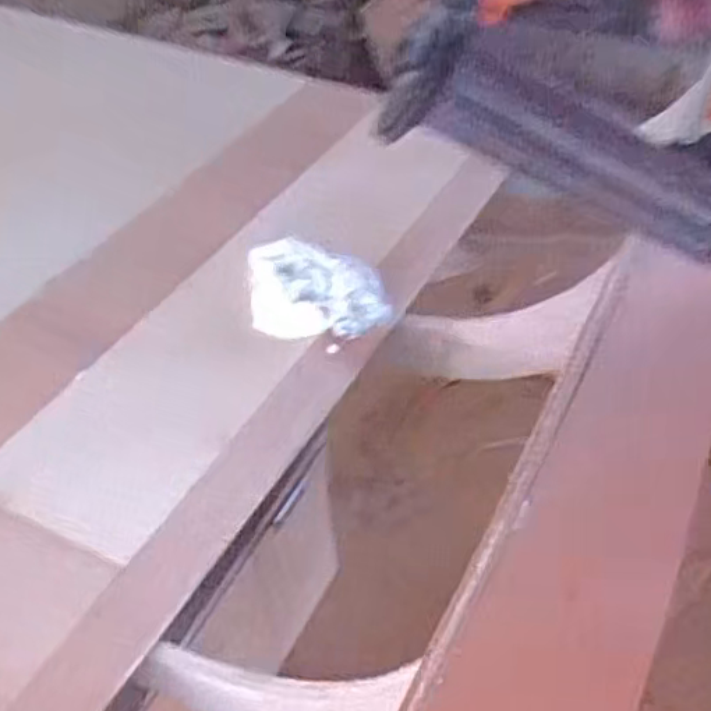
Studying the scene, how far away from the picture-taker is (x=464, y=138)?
350 mm

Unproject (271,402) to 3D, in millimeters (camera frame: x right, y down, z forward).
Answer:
(-69, 39, 668)

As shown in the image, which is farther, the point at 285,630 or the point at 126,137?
the point at 126,137

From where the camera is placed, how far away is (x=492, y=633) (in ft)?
0.942

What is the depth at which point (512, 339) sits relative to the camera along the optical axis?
0.747 meters

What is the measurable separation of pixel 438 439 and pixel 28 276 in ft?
2.958

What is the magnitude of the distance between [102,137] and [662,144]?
4.110ft

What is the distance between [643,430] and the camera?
0.369m

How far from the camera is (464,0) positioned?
1.003ft

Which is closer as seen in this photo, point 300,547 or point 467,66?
point 467,66

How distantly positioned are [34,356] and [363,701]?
48.6 cm

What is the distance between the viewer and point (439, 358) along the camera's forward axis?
79.6 cm

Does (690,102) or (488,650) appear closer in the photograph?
(488,650)

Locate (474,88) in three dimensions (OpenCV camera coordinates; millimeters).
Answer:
(48, -107, 338)

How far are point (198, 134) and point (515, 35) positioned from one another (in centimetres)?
121.4

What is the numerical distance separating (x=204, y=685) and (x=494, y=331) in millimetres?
404

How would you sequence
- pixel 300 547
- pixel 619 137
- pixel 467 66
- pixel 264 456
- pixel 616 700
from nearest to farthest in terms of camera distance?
pixel 616 700 → pixel 467 66 → pixel 619 137 → pixel 264 456 → pixel 300 547

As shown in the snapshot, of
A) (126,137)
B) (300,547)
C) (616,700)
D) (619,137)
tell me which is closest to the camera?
(616,700)

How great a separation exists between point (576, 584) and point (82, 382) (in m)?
0.535

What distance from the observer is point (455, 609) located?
0.972 ft

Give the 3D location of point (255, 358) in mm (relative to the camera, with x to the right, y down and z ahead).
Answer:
(-94, 4, 769)

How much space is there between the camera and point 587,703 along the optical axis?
27.5 centimetres

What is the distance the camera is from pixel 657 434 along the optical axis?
0.369 metres
